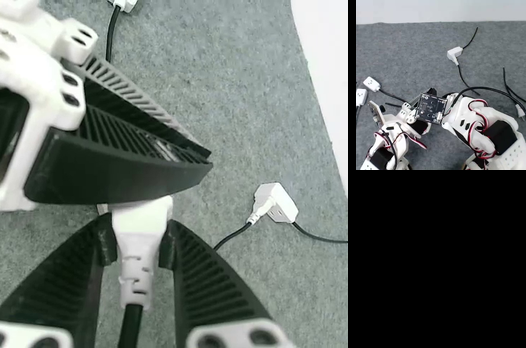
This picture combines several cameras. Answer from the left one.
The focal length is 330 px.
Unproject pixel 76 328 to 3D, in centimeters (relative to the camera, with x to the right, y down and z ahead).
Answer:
(-2.4, 3.8, 8.0)

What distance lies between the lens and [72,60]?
0.383ft

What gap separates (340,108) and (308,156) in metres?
0.08

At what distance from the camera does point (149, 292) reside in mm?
119

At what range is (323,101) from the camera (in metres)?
0.49

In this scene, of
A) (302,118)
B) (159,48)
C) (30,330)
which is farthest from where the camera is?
(302,118)

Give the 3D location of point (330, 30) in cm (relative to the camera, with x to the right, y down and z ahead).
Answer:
(21.6, -19.8, 46.1)

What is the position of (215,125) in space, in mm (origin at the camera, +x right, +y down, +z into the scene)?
(49, -57, 385)

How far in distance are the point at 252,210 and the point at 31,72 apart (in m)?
0.35

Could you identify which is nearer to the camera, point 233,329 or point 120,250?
point 233,329

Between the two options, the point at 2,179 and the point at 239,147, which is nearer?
the point at 2,179

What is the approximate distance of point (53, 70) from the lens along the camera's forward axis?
0.275 feet

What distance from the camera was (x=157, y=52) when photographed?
36.1 centimetres

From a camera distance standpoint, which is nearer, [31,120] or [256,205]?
[31,120]

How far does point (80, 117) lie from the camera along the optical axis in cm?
8.2

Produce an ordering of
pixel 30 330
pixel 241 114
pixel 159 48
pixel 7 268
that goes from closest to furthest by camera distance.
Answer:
1. pixel 30 330
2. pixel 7 268
3. pixel 159 48
4. pixel 241 114

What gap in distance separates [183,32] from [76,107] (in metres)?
0.34

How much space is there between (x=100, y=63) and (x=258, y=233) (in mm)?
313

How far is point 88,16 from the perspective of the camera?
1.070ft

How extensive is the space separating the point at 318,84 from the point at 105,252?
46.6cm

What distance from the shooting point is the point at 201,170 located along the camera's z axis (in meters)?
0.13

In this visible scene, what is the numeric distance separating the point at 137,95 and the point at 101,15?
0.808 ft

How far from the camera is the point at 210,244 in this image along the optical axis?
35.4 cm
